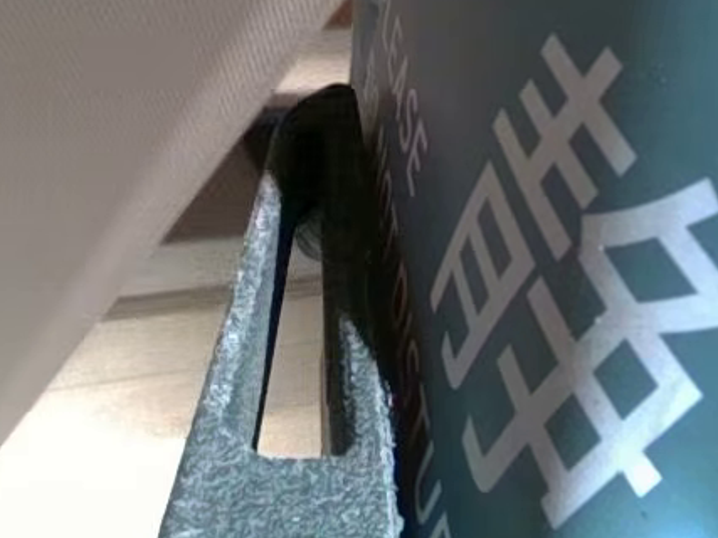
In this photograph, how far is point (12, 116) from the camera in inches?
11.08

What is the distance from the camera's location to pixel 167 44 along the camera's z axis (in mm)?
271

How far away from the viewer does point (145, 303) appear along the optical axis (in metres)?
1.067

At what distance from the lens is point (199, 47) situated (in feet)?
0.908

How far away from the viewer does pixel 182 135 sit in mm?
316

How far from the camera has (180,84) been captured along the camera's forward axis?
0.289 m

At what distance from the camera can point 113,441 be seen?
1.034 metres
